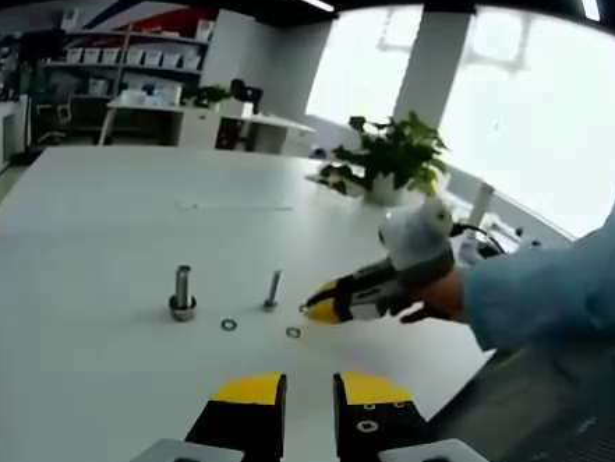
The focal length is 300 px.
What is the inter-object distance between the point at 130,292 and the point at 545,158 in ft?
8.640

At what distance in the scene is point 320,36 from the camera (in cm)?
412.0

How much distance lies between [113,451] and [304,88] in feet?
16.344

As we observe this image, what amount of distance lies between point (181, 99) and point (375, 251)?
3.332 meters

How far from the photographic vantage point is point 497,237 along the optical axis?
121.5cm

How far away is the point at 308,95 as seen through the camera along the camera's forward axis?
4.362 metres

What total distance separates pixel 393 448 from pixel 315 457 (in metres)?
0.215

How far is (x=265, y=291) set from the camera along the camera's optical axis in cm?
42.8

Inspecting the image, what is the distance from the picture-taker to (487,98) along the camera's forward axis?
2.113 metres

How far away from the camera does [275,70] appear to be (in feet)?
17.042

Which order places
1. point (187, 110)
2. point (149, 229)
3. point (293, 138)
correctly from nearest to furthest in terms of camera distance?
point (149, 229)
point (187, 110)
point (293, 138)

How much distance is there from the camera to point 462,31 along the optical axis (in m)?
2.158

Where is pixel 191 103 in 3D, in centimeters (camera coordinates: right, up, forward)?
(-136.9, 152.0, 309.4)

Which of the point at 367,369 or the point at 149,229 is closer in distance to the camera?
the point at 367,369

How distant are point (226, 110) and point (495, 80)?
280.2 centimetres

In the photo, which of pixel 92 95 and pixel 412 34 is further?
pixel 92 95

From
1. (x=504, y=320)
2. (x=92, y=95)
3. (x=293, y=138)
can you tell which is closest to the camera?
(x=504, y=320)

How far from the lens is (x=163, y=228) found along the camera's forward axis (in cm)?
50.4

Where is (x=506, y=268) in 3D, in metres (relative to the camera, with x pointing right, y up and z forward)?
(0.205, -0.037, 0.251)

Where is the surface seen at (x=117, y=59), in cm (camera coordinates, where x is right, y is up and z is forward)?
(-326.0, 301.0, 368.2)

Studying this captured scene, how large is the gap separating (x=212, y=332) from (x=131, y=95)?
3255 millimetres

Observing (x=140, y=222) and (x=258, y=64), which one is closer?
(x=140, y=222)

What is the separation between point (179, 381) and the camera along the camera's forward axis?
0.248 meters
